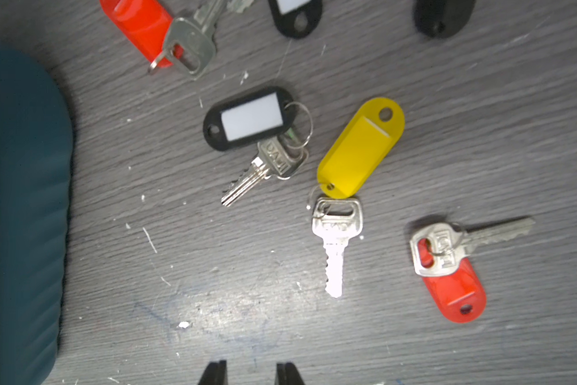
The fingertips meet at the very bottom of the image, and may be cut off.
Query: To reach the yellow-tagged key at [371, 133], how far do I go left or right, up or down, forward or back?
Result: 51 millimetres to the right; 53 millimetres up; 77 millimetres forward
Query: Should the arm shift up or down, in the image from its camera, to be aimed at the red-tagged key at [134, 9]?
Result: up
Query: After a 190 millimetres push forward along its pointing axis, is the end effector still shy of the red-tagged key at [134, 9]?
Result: no
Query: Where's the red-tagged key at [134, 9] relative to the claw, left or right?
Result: left
